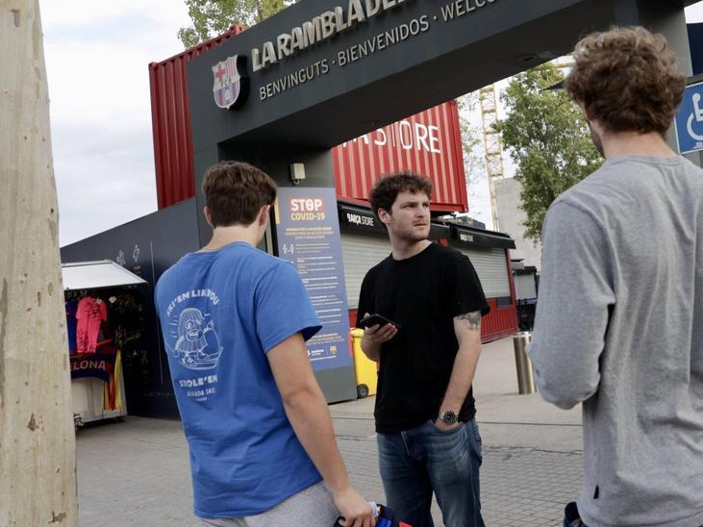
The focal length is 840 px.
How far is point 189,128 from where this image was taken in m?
13.3

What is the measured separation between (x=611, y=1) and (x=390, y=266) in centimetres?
448

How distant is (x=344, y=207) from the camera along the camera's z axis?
14.2 metres

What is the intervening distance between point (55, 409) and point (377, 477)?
495 centimetres

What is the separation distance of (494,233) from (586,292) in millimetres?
23061

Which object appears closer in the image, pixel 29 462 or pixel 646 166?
pixel 646 166

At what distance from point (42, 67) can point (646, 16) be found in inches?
203

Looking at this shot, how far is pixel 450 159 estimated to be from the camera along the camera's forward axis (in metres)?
21.5

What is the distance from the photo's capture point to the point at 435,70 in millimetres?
8482

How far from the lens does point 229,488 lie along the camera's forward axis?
2.51 metres

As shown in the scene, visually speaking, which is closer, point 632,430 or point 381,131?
point 632,430

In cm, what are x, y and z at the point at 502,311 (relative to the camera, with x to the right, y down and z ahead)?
(446, 140, 2468)

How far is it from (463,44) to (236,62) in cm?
376

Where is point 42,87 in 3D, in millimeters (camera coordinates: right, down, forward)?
(-1072, -618, 3032)

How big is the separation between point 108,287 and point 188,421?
10.5 metres

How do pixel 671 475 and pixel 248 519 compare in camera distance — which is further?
pixel 248 519

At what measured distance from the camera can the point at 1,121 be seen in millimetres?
2885

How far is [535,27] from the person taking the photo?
7.38 metres

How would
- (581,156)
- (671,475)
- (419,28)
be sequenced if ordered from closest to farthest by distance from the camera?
1. (671,475)
2. (419,28)
3. (581,156)

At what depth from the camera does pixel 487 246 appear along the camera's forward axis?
76.8 ft

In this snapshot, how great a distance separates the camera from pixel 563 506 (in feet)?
18.8

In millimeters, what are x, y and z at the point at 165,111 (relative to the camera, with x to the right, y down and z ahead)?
(-2962, -2453, 13786)

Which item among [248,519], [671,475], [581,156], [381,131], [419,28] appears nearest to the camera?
[671,475]
